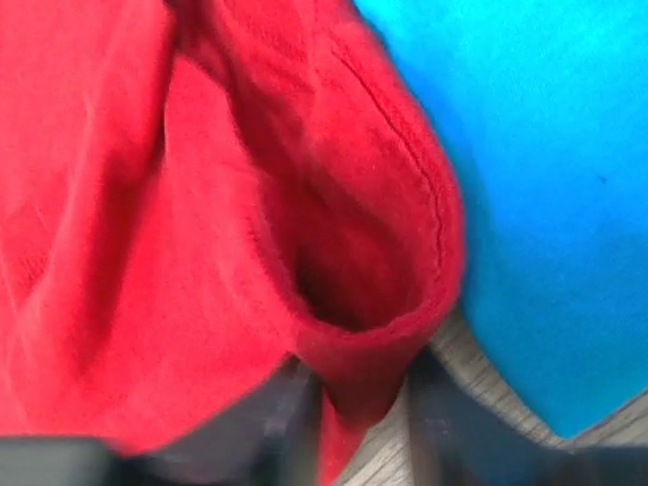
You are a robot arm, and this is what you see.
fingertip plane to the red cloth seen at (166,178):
2.9 inches
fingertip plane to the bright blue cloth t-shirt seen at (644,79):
0.6 inches
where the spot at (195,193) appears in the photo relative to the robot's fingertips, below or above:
above
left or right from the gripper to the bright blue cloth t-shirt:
right
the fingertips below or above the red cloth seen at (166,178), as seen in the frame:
below
